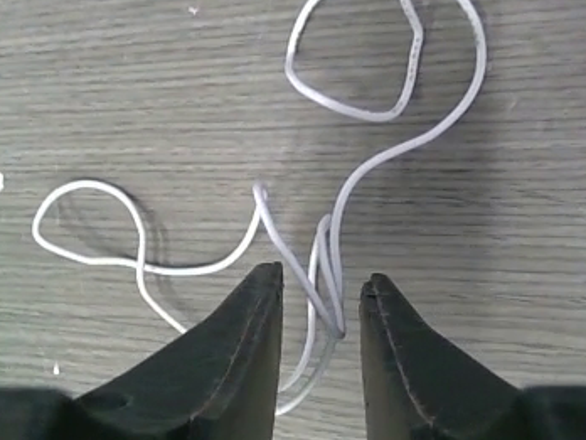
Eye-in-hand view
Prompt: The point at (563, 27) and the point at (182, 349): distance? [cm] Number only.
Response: 9.6

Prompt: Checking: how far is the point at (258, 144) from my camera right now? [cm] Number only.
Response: 16.1

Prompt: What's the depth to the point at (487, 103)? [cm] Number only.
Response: 13.8

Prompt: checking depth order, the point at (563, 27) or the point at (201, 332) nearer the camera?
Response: point at (201, 332)

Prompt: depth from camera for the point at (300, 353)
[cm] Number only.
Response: 17.6

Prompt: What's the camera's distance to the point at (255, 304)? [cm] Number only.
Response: 12.0

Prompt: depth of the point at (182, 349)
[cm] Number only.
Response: 9.8

